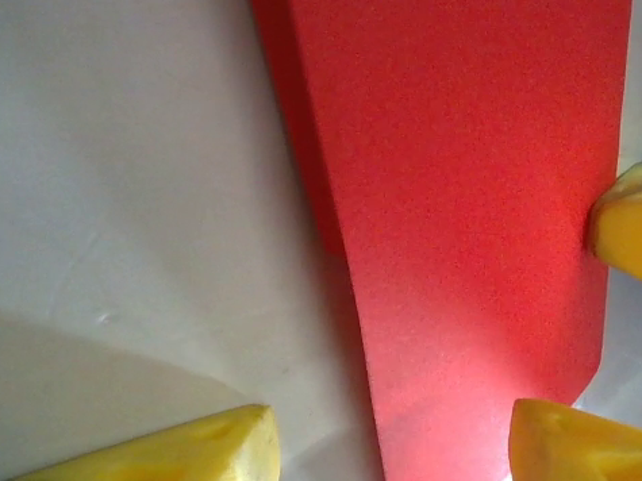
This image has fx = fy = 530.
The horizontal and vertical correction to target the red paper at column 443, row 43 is 1 centimeter to the right and 6 centimeters up.
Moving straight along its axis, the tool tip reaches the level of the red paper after 2 centimeters.
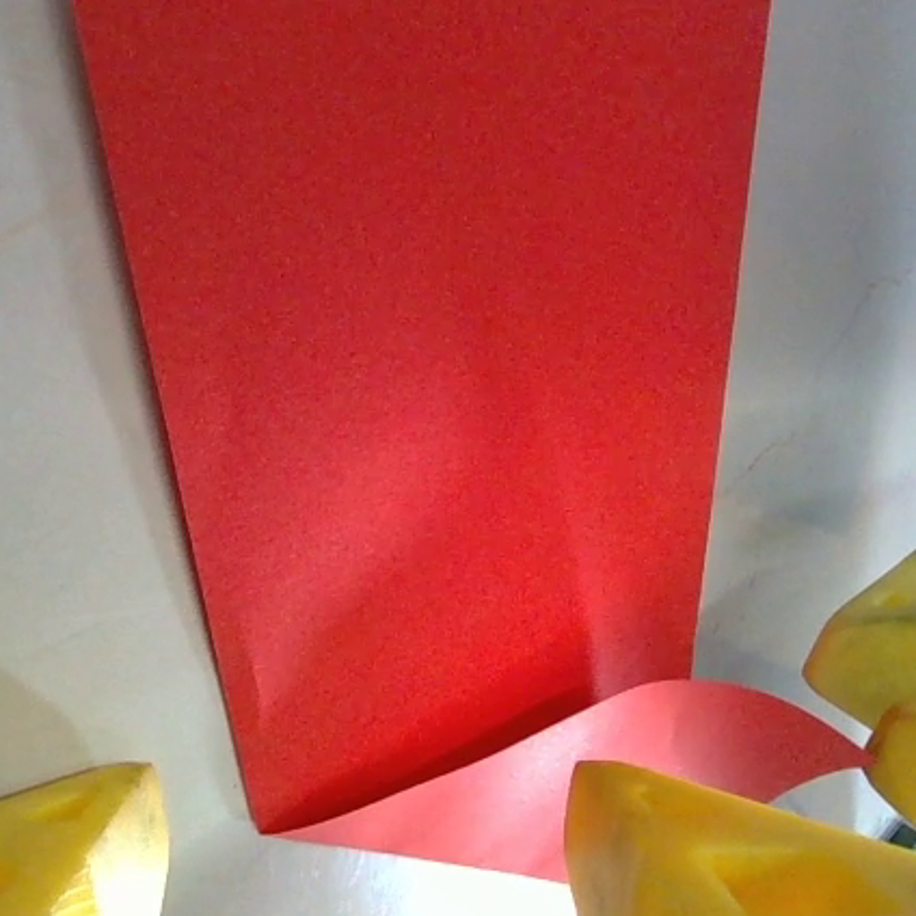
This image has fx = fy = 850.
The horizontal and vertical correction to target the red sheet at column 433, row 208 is 1 centimeter to the right and 6 centimeters up.
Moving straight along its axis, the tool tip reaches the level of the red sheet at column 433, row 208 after 3 centimeters.
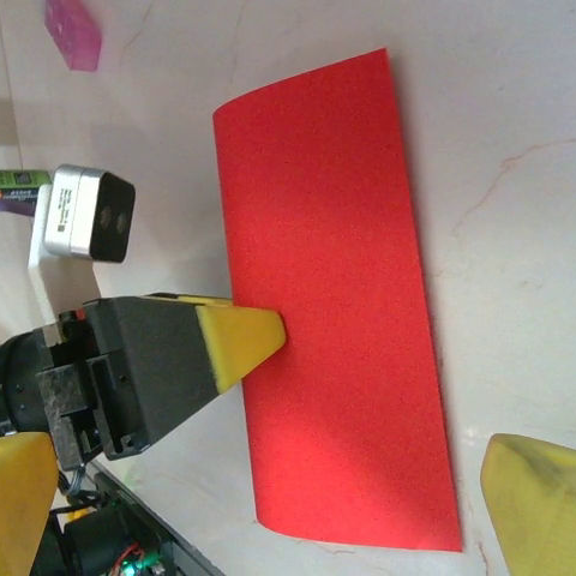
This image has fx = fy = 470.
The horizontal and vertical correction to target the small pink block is 17 centimeters to the left and 9 centimeters up.
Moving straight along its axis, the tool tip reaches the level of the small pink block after 38 centimeters.
